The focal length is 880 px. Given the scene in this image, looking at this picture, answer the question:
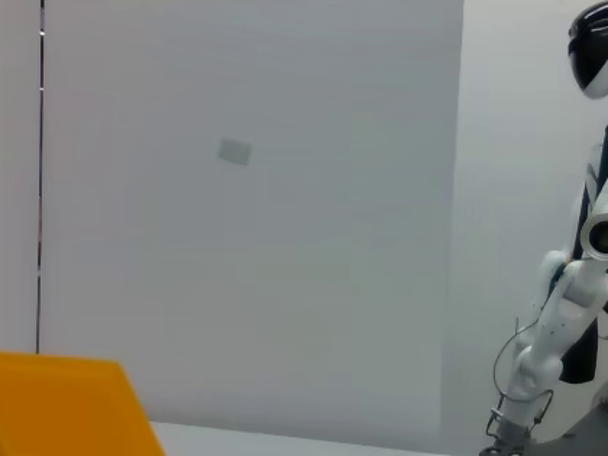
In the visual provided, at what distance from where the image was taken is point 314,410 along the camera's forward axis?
0.821m

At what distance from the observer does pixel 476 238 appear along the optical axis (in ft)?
7.805

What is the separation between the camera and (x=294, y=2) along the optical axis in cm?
81.5

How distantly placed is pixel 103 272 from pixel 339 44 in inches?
12.38

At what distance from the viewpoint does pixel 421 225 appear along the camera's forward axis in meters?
0.805

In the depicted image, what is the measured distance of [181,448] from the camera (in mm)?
736

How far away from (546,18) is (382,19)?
1645mm

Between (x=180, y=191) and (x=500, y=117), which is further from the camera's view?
(x=500, y=117)

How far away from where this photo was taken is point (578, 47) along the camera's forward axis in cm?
204.6

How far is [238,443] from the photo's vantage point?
2.495 feet

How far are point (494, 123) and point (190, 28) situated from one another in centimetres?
164.5

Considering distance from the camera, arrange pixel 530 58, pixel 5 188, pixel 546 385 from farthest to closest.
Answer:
1. pixel 530 58
2. pixel 546 385
3. pixel 5 188

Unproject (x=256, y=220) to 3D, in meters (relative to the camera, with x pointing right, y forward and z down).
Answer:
(-0.044, 0.827, -0.007)

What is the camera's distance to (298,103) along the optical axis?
81.7cm

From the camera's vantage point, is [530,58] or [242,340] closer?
[242,340]

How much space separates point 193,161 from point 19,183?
169 millimetres

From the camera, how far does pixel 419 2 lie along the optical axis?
2.624ft

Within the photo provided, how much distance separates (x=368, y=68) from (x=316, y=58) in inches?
1.90

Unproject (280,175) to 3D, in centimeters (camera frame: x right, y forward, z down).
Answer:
(-2.2, 82.2, -4.8)

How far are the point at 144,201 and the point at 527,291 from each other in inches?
66.66

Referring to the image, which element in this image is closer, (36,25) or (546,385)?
(36,25)

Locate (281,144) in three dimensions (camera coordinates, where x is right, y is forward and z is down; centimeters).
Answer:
(-2.1, 82.1, -7.8)

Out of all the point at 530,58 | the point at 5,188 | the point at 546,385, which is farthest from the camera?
the point at 530,58
